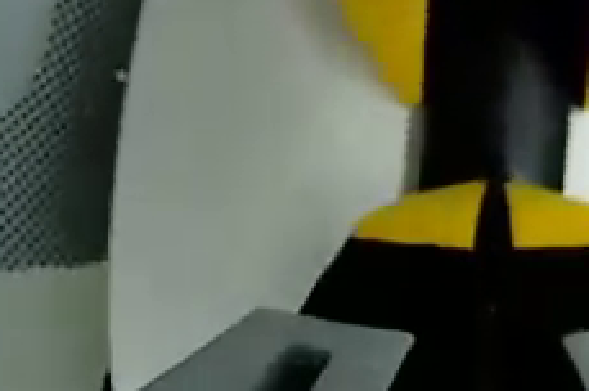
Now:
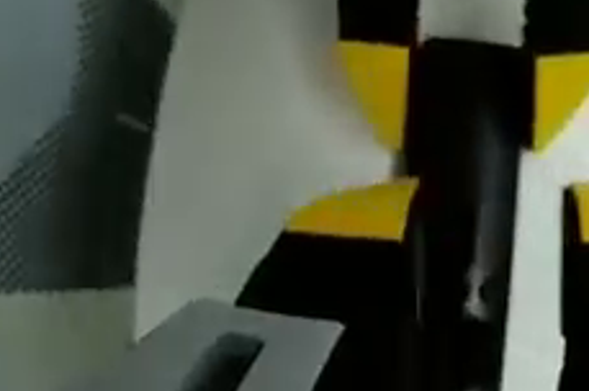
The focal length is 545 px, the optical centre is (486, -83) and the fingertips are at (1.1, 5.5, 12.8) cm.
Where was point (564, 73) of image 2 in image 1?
out of view
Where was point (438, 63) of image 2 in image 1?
out of view
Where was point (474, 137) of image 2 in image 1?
[512, 86]
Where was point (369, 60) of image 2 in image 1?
out of view
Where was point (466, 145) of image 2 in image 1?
[502, 94]
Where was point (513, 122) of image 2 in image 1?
[562, 68]
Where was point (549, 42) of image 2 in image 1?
out of view
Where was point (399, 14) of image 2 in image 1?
out of view
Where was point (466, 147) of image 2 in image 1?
[502, 97]
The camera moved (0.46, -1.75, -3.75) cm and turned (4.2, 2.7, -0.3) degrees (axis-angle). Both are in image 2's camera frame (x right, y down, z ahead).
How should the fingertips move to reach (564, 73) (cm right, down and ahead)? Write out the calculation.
Same point in image 1: out of view, so can't triangulate
Depth ~ 15.9 cm
Right of the camera ~ 2.4 cm
Down from the camera ~ 4.7 cm
From the fingertips = (right, down, depth) - fingertips = (2.4, 4.7, 15.9) - (1.1, 5.5, 12.8) = (1.3, -0.8, 3.1) cm
Would the fingertips close on that exact spot? no
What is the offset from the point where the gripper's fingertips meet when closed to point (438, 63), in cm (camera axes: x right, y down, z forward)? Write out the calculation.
Same point in image 1: out of view, so can't triangulate
Depth ~ 18.1 cm
Right of the camera ~ -1.6 cm
Down from the camera ~ 5.0 cm
From the fingertips = (right, down, depth) - fingertips = (-1.6, 5.0, 18.1) - (1.1, 5.5, 12.8) = (-2.7, -0.5, 5.3) cm
Would the fingertips close on that exact spot? no
